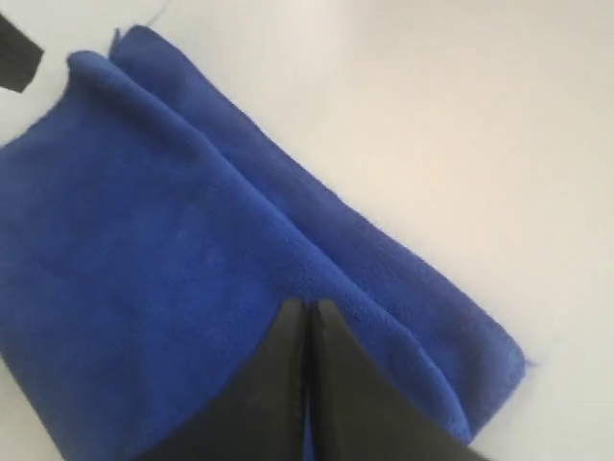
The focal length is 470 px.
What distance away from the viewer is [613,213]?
208 mm

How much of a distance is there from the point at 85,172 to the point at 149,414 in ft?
0.454

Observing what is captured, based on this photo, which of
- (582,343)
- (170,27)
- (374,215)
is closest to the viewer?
(582,343)

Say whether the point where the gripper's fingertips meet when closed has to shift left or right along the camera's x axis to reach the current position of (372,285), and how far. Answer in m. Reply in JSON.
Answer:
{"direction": "right", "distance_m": 0.029}

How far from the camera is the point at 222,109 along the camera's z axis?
0.855 feet

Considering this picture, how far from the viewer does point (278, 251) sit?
0.728ft

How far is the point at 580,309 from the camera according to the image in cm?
19.9

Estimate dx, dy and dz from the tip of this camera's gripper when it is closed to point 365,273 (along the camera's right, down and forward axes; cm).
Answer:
(2.6, -0.4, 8.7)

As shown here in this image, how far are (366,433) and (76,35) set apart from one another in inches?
13.25

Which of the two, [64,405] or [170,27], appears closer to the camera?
[64,405]

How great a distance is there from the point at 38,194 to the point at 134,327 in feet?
0.346

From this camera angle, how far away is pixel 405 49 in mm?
260

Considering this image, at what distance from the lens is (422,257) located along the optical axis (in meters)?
0.220

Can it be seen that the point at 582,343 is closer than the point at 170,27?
Yes

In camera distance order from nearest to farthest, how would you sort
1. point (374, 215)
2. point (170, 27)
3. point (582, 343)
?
point (582, 343)
point (374, 215)
point (170, 27)

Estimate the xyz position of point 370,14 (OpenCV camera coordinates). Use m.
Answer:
(0.037, -0.112, 0.273)

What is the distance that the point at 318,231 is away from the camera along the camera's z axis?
219 mm

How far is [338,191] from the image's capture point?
9.48 inches

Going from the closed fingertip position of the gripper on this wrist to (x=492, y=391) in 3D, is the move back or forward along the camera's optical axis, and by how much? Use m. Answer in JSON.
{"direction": "forward", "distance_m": 0.057}

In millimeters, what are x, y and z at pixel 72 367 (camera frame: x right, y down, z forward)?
(-112, 76, 230)

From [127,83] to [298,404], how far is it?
0.252 meters

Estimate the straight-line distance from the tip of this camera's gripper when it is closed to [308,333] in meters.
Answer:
0.024

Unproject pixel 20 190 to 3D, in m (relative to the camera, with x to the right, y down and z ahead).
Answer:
(-0.166, -0.011, 0.278)

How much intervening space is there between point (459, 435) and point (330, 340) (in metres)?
0.116

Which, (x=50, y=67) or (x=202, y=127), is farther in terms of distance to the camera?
(x=50, y=67)

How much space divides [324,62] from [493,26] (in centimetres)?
9.1

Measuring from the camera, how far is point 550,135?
22.6 centimetres
